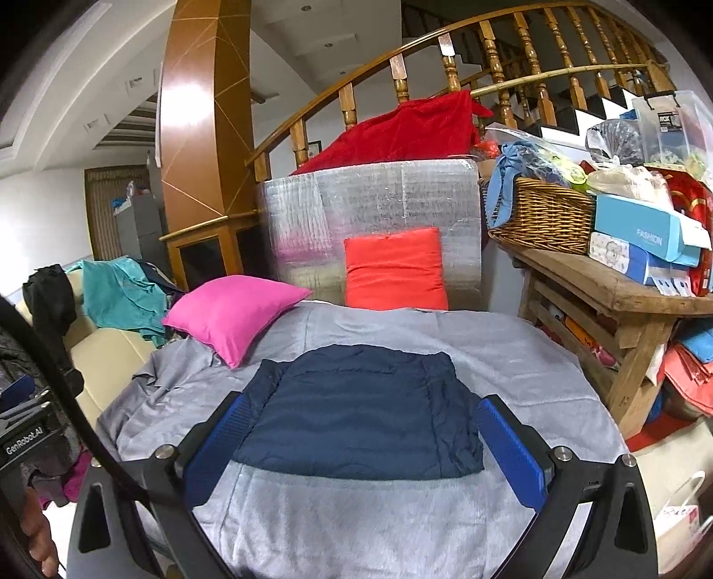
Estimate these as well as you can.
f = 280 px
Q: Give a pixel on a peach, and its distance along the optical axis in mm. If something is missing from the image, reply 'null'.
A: null
Q: Tell me the distance between the point at x=516, y=238 and the grey bedspread seen at x=513, y=356. No need to be exact. If something is missing from the image, reply 'null'.
A: 387 millimeters
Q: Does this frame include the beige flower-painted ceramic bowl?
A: no
Q: Would the point at x=197, y=510 be more than 200 millimeters from the camera in this shot?
A: yes
Q: Point to the pink cushion, then give the depth in mm. If something is missing from the image, reply 'null'.
A: x=231, y=312, 770 millimeters
Q: Give me the range from the camera to the point at x=211, y=241. No need to be exact.
A: 1093 millimeters
